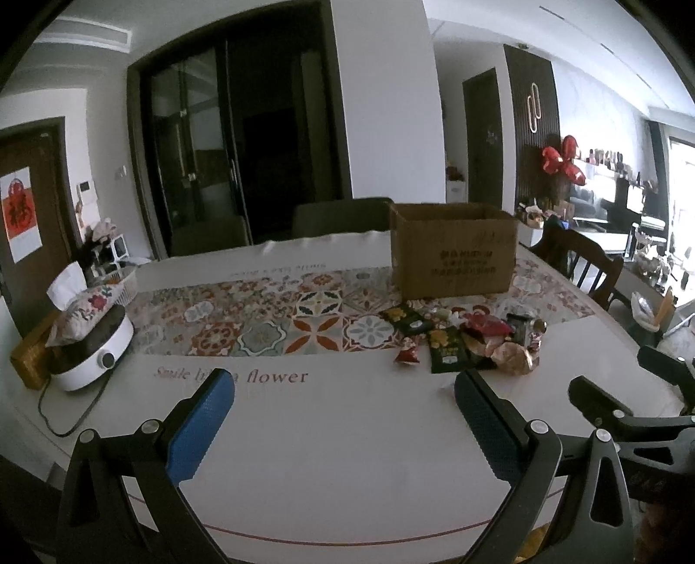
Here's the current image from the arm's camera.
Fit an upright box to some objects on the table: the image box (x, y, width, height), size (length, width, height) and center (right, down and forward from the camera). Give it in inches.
red snack packet: [394, 337, 26, 28], [2.2, 1.2, 0.8], [3.4, 3.7, 14.0] in

